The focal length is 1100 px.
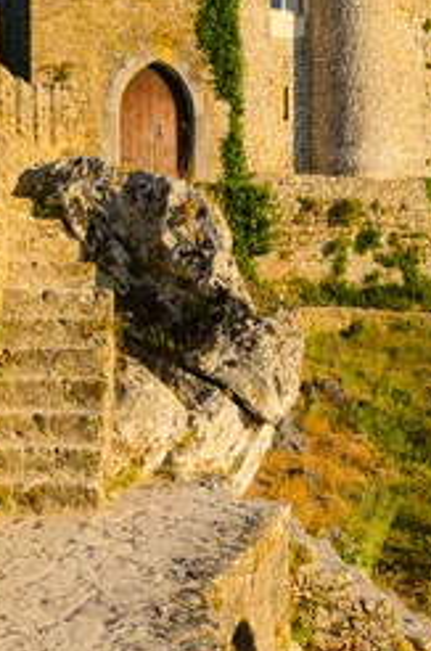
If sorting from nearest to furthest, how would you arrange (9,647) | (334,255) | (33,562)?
1. (9,647)
2. (33,562)
3. (334,255)

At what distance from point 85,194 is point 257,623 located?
5.59 meters

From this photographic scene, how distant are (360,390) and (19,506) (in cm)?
1082

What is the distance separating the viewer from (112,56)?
23004 mm

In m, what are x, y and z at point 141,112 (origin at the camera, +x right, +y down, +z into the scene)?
(-1.62, -4.60, 23.96)

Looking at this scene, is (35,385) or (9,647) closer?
(9,647)

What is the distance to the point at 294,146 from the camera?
3077 centimetres

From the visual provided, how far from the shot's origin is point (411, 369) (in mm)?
20770

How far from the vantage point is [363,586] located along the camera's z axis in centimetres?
1022

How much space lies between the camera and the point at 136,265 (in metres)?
11.2

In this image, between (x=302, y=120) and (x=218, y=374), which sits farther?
(x=302, y=120)

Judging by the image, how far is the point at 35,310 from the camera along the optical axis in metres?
10.4

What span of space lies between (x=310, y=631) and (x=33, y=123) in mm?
7263

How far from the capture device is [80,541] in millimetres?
7806

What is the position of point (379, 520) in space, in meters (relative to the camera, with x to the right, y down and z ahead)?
(1.99, 2.37, 13.40)

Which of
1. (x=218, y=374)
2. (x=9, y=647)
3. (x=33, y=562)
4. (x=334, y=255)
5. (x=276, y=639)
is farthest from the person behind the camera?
(x=334, y=255)

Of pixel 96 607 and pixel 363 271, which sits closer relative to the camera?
pixel 96 607

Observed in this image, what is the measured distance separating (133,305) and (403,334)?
1228cm

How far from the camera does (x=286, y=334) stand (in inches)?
460

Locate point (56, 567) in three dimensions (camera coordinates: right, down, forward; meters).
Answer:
(-1.05, 1.60, 7.12)

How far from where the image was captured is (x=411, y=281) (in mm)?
25851

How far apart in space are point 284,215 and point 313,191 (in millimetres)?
931

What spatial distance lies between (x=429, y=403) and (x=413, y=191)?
29.5ft
